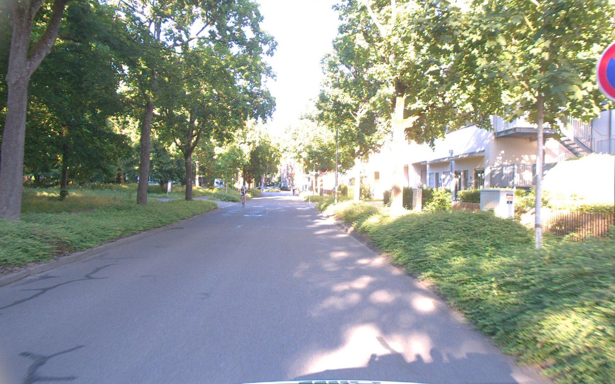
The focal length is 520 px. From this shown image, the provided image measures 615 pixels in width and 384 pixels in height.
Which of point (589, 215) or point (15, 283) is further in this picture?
point (589, 215)

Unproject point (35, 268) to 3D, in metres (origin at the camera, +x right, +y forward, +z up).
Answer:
(-5.12, 9.53, -1.39)

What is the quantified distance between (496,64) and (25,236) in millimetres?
9264

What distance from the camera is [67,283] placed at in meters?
8.32

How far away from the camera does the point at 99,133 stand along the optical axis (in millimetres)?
30492

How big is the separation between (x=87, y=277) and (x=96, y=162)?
23.5 meters

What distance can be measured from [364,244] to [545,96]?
701 centimetres

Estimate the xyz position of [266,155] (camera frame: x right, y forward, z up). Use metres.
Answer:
(-6.53, 74.14, 4.54)

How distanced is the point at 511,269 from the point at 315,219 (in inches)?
753

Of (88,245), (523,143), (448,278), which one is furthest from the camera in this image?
(523,143)

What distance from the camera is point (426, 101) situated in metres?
18.2

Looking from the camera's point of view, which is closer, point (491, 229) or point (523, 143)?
point (491, 229)

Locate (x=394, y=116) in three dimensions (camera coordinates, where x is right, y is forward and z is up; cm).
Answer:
(298, 1894, 251)

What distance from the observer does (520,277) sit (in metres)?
5.84

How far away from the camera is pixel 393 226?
12.8 metres

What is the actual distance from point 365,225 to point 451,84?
8.33 m

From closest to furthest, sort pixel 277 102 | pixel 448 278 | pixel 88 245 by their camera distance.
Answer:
pixel 448 278
pixel 88 245
pixel 277 102

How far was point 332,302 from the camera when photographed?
6.88 meters

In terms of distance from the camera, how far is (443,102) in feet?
58.5

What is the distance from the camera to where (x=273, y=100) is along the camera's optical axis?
32465 mm

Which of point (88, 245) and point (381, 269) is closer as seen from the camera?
point (381, 269)

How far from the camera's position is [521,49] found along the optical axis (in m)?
8.01

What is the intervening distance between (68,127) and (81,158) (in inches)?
71.1
